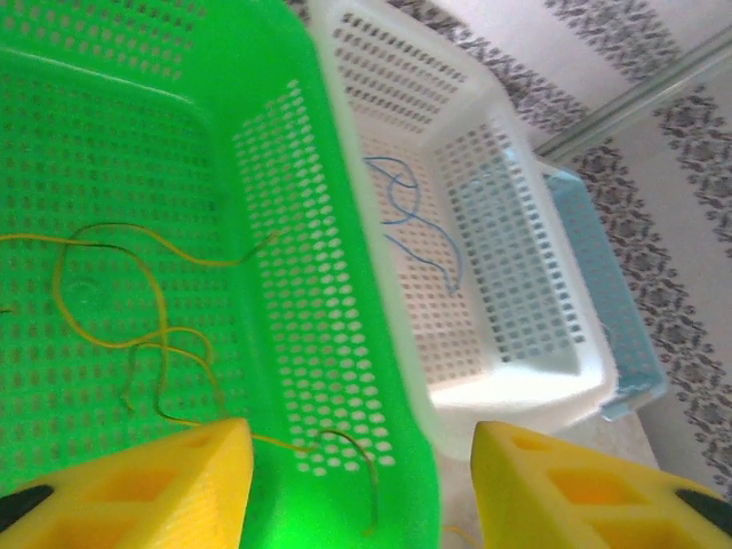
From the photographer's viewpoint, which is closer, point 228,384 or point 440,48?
point 228,384

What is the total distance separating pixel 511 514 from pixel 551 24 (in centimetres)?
58.7

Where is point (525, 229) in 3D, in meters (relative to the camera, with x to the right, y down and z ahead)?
(0.164, -0.048, 0.440)

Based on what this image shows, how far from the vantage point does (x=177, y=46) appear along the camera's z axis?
29.6 cm

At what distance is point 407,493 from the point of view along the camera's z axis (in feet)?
0.719

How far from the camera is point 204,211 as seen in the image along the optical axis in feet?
0.998

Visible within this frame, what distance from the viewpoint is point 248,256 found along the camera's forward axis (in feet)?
0.993

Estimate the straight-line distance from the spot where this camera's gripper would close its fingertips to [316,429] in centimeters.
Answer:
17.7

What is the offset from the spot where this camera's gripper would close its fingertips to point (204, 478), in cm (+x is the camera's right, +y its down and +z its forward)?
(-2.4, -0.4, -2.5)

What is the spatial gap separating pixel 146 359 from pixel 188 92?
0.195 m

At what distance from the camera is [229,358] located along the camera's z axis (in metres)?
0.278

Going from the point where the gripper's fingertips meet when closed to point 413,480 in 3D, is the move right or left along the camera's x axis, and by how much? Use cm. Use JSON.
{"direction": "right", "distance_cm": 2.6}

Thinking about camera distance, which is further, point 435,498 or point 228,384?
point 228,384

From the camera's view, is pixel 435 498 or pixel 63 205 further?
pixel 63 205

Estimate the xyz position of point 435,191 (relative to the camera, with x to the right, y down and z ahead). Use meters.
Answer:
(0.084, -0.095, 0.493)

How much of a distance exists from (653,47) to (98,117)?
26.89 inches

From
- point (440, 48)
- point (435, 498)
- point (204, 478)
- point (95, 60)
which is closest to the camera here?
point (204, 478)

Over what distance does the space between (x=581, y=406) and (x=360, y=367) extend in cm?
19.2

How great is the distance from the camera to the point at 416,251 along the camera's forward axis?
0.437m

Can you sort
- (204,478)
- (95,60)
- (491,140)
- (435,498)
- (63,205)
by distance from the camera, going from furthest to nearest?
(491,140), (95,60), (63,205), (435,498), (204,478)

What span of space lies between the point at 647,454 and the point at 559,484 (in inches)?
27.42

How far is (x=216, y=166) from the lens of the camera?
325 mm

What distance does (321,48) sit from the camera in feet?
0.962

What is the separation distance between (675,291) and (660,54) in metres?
0.342

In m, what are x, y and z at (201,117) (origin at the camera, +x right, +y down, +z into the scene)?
(-0.116, -0.119, 0.332)

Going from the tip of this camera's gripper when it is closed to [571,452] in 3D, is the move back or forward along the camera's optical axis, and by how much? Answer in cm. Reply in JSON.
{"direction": "back", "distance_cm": 1.9}

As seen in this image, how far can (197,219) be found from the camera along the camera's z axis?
0.299 m
